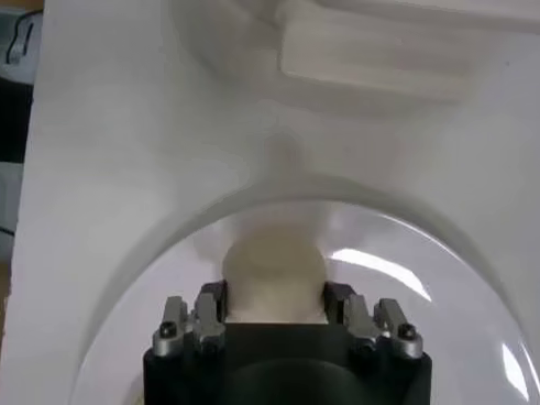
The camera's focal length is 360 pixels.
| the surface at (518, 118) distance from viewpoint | 293 mm |
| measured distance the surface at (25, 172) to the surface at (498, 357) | 364 mm |
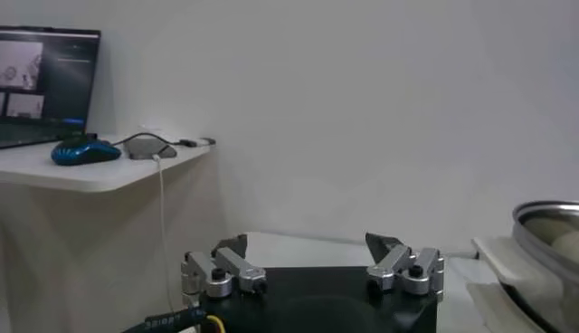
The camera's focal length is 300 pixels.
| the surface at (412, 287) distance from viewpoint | 151 mm |
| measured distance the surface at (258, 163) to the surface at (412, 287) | 596 mm |
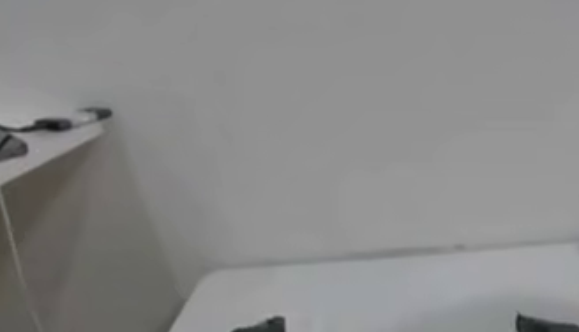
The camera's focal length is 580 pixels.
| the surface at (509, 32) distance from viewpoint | 640 mm |
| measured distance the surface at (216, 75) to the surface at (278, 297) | 274 mm |
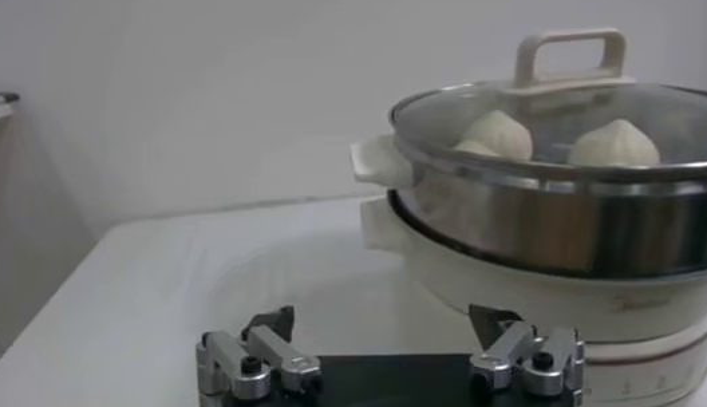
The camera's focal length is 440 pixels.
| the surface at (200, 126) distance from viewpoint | 715 mm |
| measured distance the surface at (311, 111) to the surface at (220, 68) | 154 mm |
